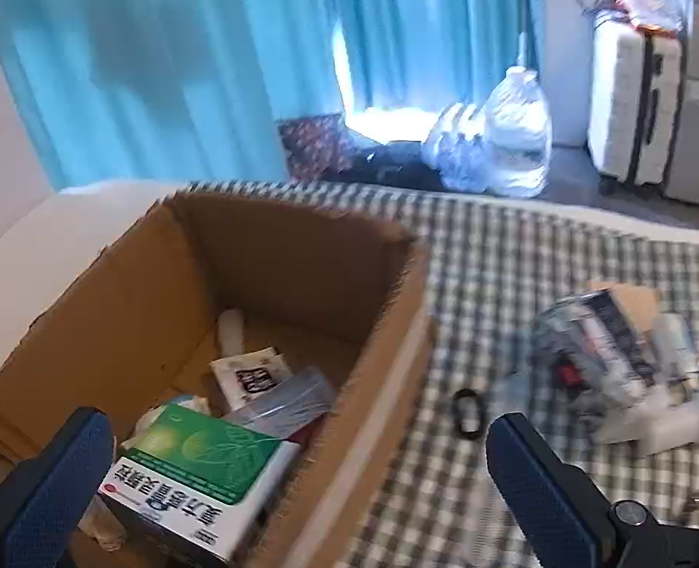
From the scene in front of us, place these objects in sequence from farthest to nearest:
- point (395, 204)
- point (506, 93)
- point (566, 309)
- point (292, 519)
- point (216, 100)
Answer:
1. point (506, 93)
2. point (216, 100)
3. point (395, 204)
4. point (566, 309)
5. point (292, 519)

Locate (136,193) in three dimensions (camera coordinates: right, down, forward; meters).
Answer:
(-0.322, -0.140, 0.634)

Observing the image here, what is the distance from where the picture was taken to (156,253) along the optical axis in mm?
352

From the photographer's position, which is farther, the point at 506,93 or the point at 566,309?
the point at 506,93

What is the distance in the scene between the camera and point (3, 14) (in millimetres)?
531

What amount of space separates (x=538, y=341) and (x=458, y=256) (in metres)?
0.12

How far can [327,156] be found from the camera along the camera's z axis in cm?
165.1

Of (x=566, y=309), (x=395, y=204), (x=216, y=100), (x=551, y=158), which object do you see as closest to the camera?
(x=566, y=309)

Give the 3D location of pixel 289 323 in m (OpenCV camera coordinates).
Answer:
(-0.054, 0.036, 0.408)

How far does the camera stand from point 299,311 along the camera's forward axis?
0.39 meters

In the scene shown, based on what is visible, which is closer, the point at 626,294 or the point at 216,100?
the point at 626,294

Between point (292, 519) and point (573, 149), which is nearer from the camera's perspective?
point (292, 519)

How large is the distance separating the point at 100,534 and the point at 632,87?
172.4 centimetres

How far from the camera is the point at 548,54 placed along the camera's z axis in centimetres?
160.2

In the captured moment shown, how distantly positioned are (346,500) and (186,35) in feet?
3.74

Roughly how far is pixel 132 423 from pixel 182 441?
168mm

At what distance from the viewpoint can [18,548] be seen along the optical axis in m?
0.05

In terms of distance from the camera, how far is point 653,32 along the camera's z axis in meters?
1.09

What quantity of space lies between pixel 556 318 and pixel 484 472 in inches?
4.99

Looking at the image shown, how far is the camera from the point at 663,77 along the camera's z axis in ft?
3.78

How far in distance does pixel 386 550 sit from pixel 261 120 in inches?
51.70

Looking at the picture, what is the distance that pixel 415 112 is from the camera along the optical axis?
2051 mm

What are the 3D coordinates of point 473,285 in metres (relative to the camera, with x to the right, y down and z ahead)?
(0.117, 0.001, 0.420)
